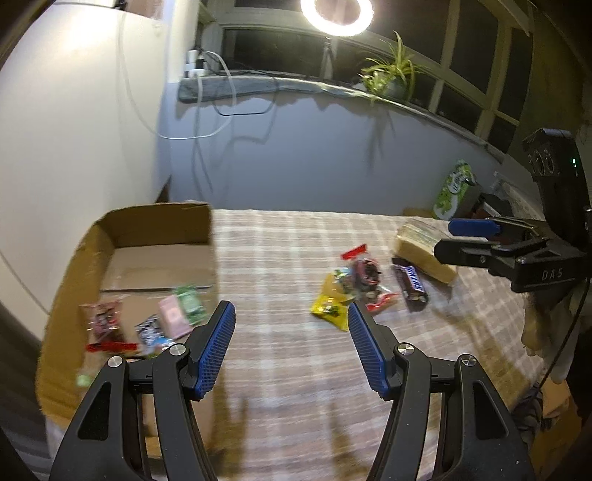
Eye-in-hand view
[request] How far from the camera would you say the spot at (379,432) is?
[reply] 14.7 cm
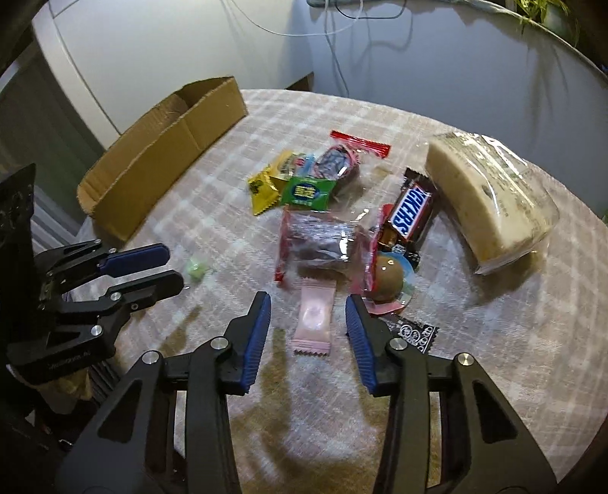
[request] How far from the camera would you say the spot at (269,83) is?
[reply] 55.9 cm
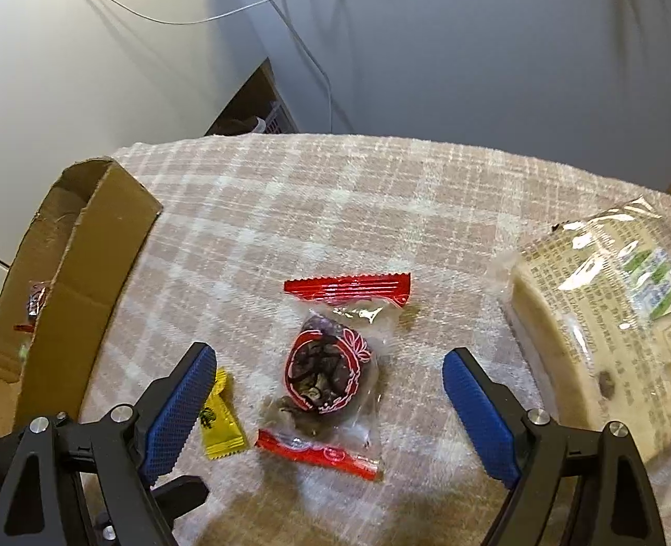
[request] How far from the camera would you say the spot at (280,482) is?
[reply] 12.9 cm
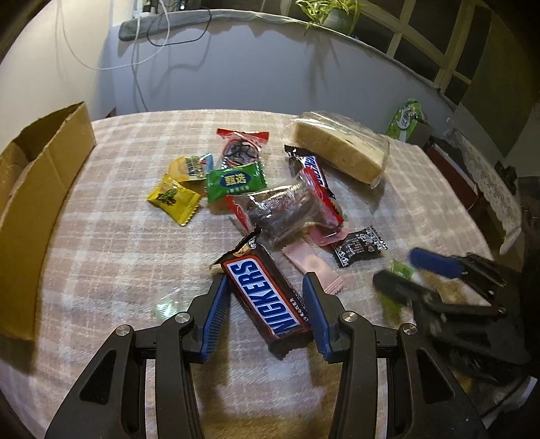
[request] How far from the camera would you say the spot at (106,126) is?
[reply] 21.3 cm
